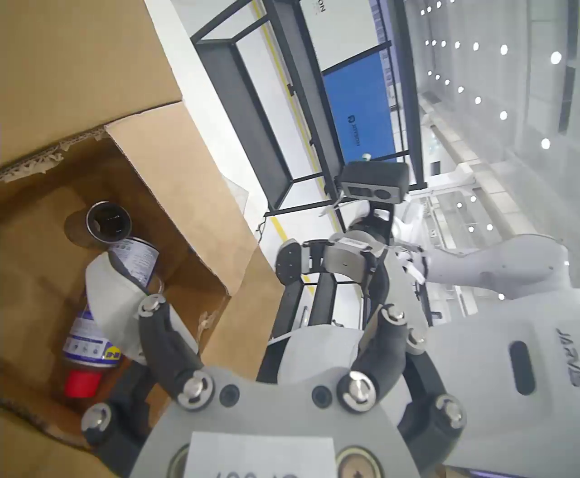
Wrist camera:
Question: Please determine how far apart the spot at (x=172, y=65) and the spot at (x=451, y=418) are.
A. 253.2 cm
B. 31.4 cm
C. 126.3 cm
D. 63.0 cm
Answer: D. 63.0 cm

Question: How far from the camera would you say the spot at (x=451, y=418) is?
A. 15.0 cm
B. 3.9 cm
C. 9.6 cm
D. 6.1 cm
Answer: D. 6.1 cm

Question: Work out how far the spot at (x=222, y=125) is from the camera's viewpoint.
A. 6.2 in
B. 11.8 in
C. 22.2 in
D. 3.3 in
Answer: C. 22.2 in

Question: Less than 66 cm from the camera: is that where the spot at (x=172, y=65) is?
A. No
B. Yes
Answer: B. Yes

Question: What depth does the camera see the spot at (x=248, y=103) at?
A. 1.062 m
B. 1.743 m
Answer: A. 1.062 m

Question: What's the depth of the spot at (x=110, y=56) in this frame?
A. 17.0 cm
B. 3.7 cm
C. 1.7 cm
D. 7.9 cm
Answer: A. 17.0 cm

